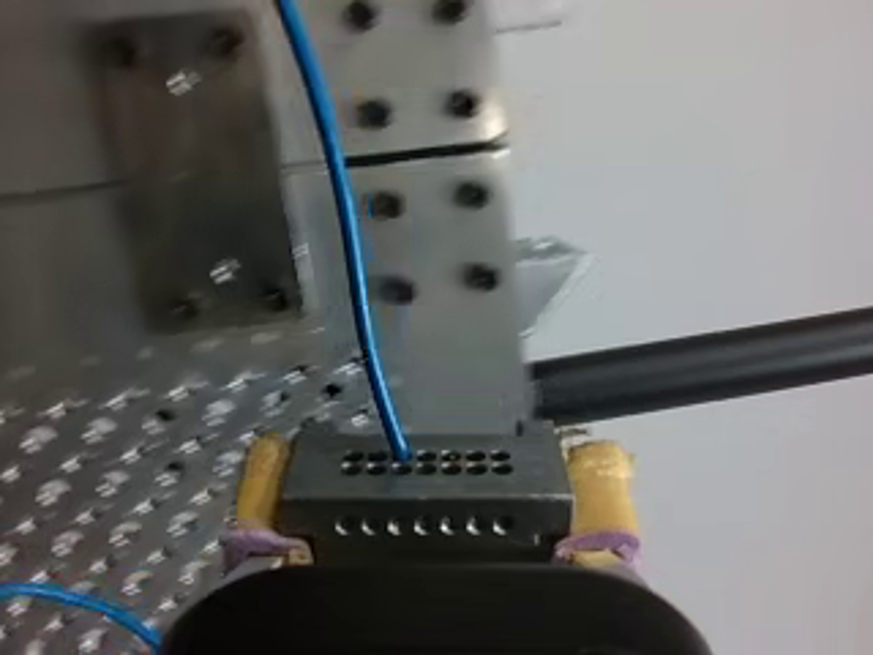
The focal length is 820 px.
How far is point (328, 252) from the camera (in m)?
0.28
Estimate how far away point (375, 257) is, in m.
0.28
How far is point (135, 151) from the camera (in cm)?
25.8
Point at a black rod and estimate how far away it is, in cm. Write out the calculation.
Position in the image: (645, 377)
Edges: (765, 327), (775, 389)
Size in the image = sqrt((775 - 765)^2 + (389 - 327)^2) = 63 px
Actual size ≈ 2.7 cm
Distance from the camera = focal length * actual size / size in the image = 820 * 2.7 / 63 = 35.1 cm
